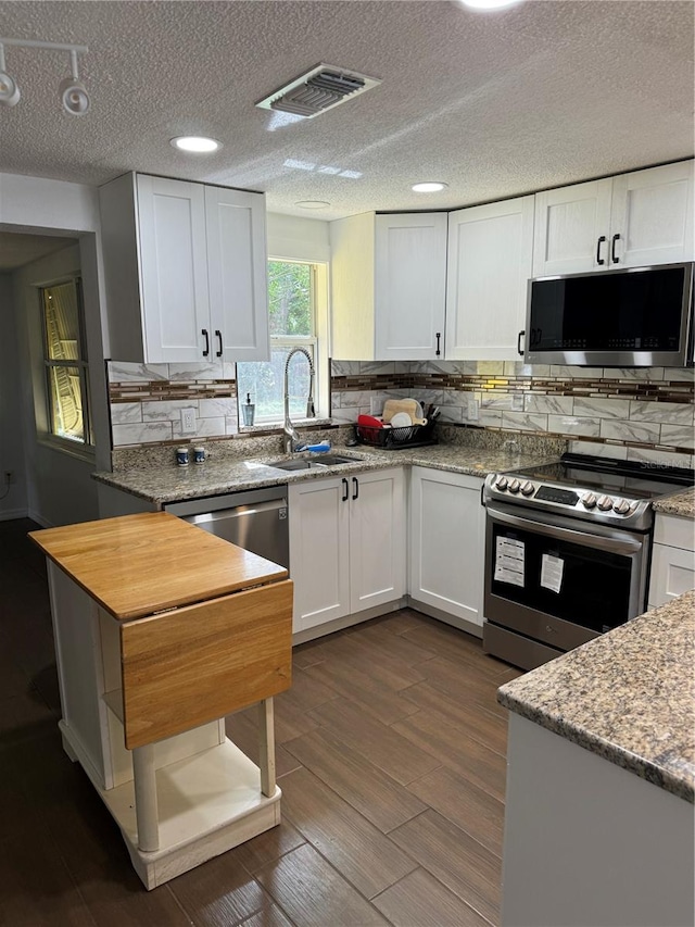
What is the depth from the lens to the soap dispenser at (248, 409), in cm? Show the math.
Edges: (248, 392), (248, 427)
True size across the view ≈ 21.0 cm
Size in pixels = 427 - 392 = 35 px
Focal length ≈ 650 px
Distance from the camera = focal length · true size / size in pixels = 650 · 21.0 / 35 = 390.0 cm
